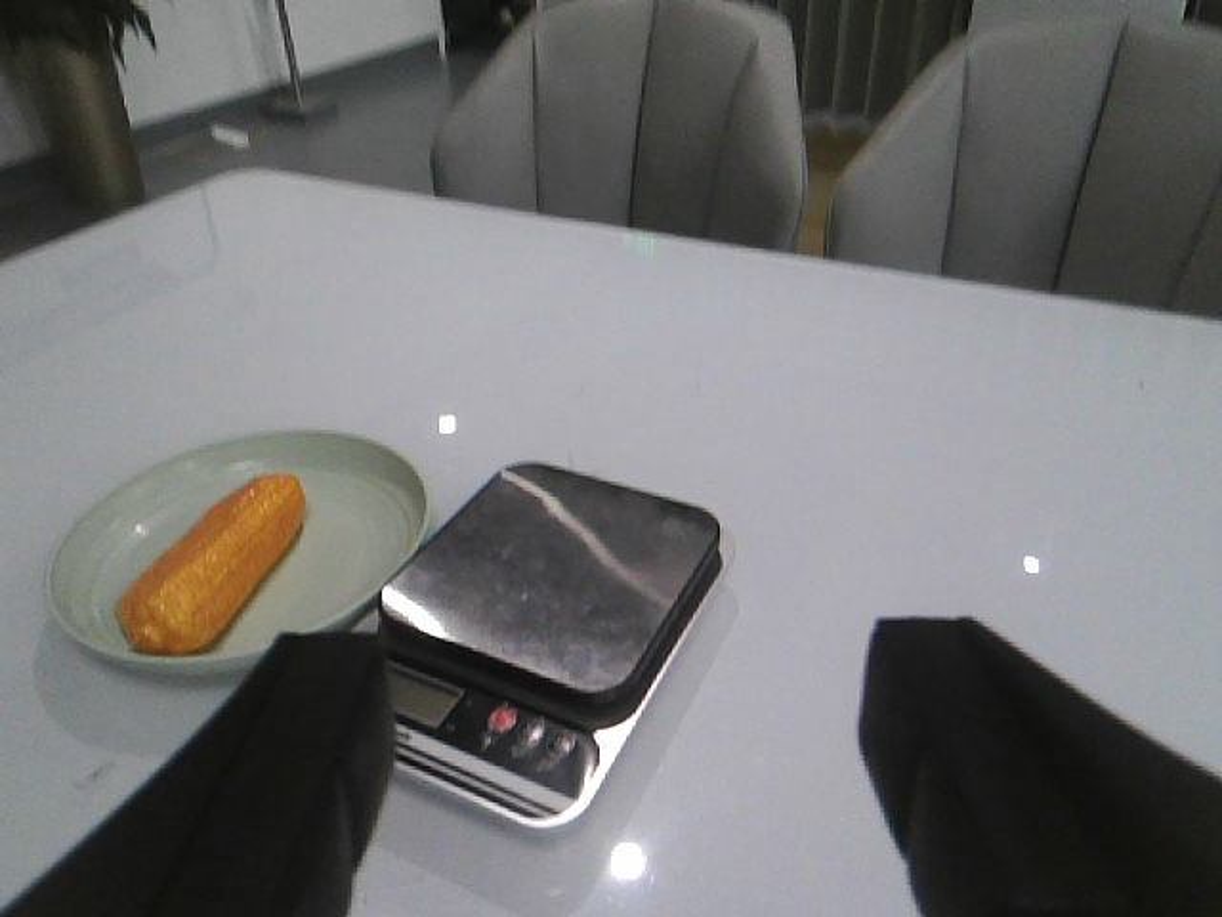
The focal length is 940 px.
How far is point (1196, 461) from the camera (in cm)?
60.5
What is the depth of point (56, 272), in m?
0.910
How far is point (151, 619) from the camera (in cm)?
44.4
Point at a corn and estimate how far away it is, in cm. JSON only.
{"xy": [193, 591], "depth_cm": 45.8}
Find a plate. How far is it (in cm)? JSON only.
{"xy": [367, 501], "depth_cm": 56.9}
